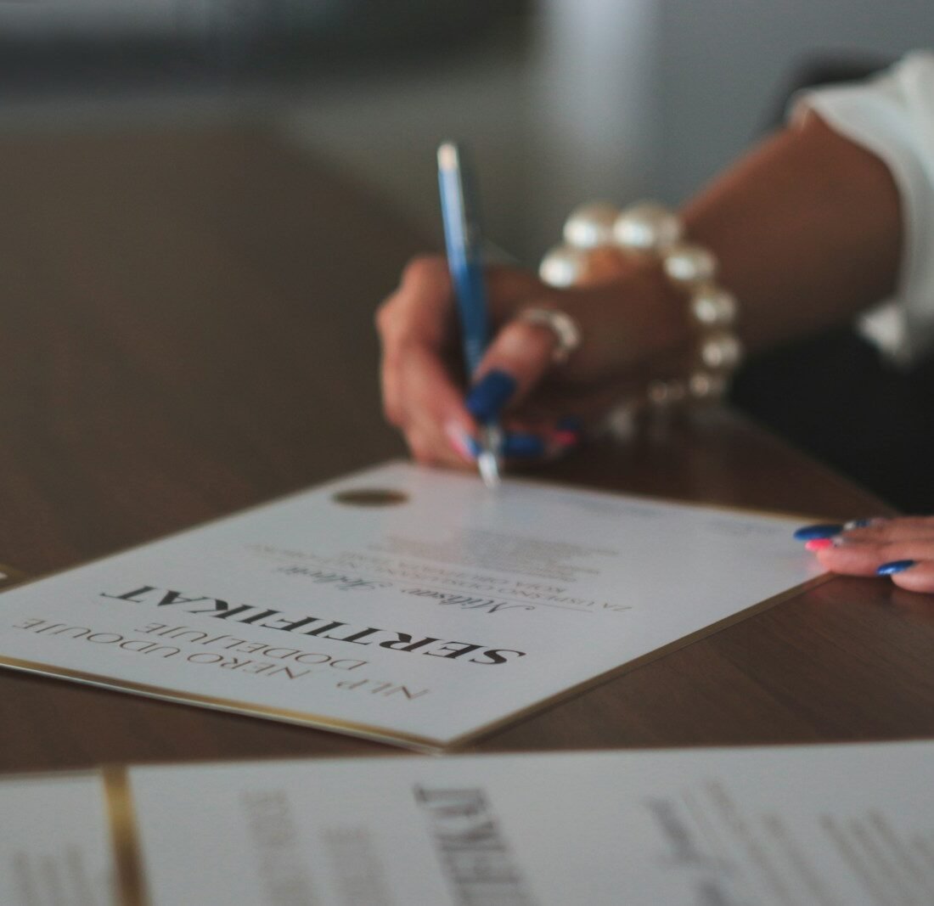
[INFO] depth to the blue pen @ [469, 285]: 70 centimetres
[INFO] camera depth of the pearl bracelet @ [679, 271]: 75 centimetres
[INFO] which farther pixel [858, 571] or the pearl bead @ [646, 227]: The pearl bead @ [646, 227]
[INFO] camera-to-pixel [682, 683] distance: 52 centimetres
[INFO] camera proximity pixel [782, 463] vs pixel [242, 760]: Pixel [242, 760]
